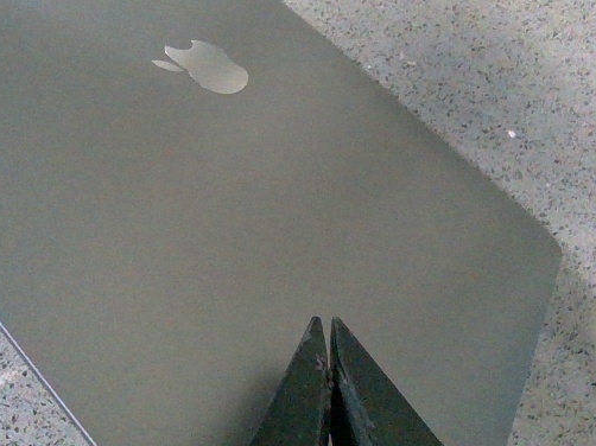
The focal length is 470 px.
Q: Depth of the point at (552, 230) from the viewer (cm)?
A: 24.4
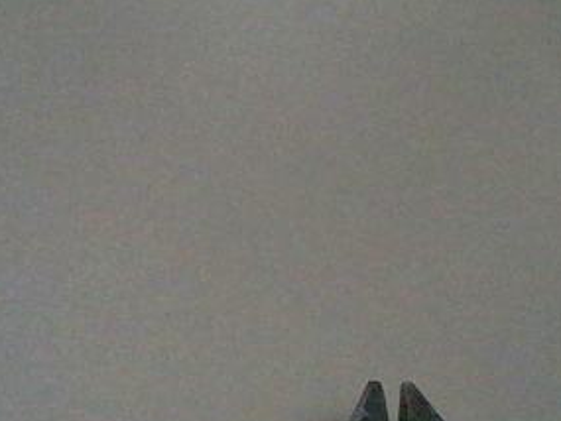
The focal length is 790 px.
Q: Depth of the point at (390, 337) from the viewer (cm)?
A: 12.2
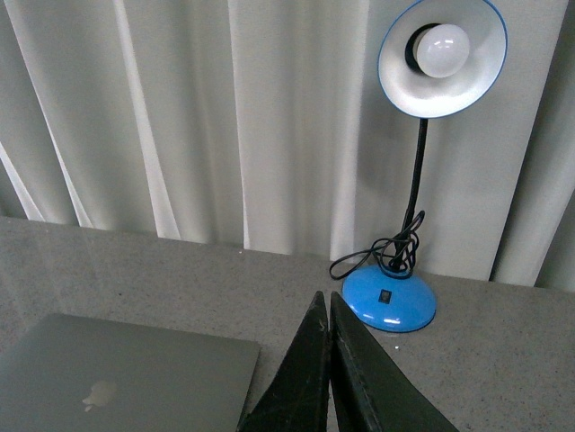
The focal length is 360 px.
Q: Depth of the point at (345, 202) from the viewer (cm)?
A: 56.4
